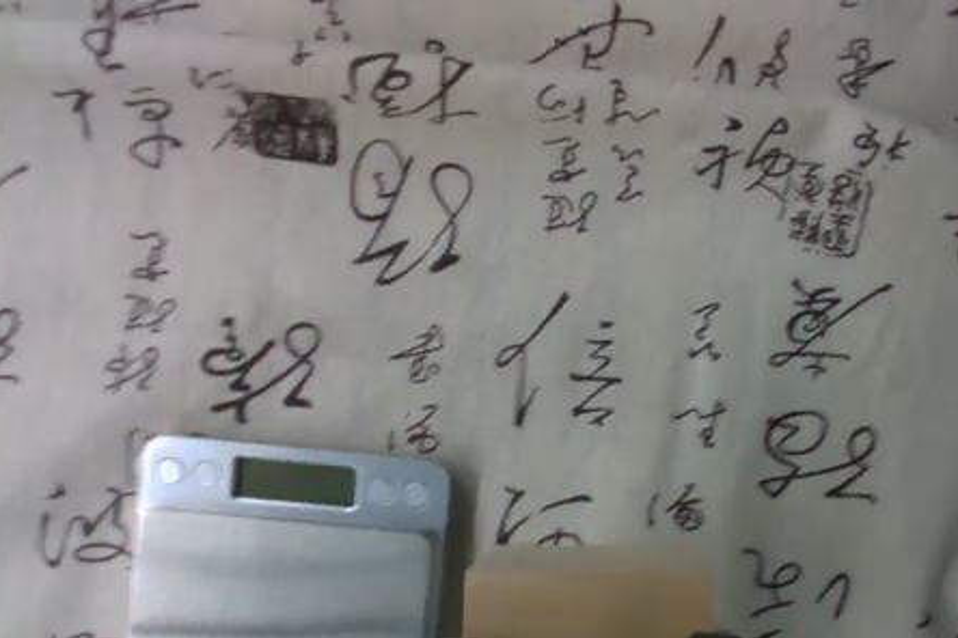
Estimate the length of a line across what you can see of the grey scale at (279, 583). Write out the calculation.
True size ≈ 10.5 cm
Opposite edges: (128, 604), (438, 624)
Size in pixels = √((438 − 128)² + (624 − 604)²) = 311 px
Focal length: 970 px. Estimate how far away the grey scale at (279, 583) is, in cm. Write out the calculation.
Distance from the camera = focal length × true size / size in pixels = 970 × 10.5 / 311 = 32.7 cm
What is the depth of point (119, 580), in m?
0.35
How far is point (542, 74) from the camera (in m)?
0.31
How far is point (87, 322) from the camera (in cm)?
34.6
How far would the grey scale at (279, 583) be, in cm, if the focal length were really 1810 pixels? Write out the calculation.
Distance from the camera = focal length × true size / size in pixels = 1810 × 10.5 / 311 = 61.1 cm
